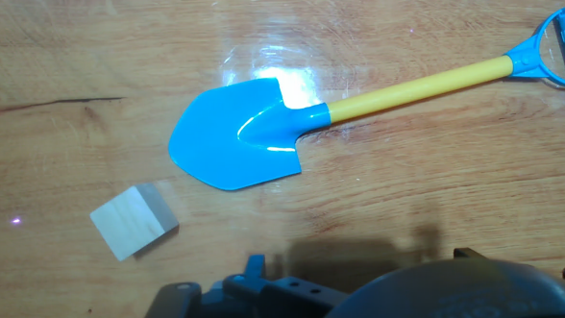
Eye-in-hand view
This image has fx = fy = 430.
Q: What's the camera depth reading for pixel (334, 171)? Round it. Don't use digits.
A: Forty-three centimetres
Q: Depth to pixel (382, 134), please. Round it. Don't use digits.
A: Forty-two centimetres
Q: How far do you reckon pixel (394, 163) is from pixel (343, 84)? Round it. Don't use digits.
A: Nine centimetres
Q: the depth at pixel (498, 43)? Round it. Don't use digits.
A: Forty-two centimetres
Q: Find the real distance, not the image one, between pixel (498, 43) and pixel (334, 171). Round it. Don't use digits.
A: Twenty centimetres
